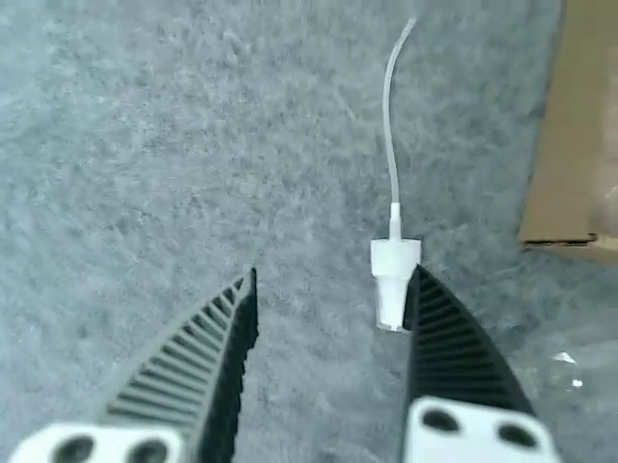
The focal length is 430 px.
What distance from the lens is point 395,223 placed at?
224 mm

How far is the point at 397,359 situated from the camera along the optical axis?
22.4 centimetres

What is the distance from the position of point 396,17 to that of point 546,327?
178 millimetres

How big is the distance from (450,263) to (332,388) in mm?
89

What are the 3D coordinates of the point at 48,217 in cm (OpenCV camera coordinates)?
(-13.6, -1.0, 22.9)

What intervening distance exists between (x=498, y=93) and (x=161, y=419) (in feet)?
0.745

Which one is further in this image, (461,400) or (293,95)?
(293,95)

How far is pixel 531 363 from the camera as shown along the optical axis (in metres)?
0.204

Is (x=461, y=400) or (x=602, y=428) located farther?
(x=602, y=428)

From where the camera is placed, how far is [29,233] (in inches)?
9.02

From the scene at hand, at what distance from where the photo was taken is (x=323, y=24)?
9.21 inches

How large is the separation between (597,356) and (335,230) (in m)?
0.134

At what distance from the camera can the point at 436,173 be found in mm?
230

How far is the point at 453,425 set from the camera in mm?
75

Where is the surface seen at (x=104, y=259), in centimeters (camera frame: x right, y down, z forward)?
(-10.6, 1.2, 22.7)

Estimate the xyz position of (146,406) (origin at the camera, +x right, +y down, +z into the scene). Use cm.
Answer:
(-3.1, 3.2, 8.3)

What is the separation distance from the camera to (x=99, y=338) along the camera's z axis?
225 millimetres

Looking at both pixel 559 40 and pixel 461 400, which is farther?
pixel 559 40

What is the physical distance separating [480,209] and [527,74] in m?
0.074

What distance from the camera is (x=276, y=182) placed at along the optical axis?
0.749 feet
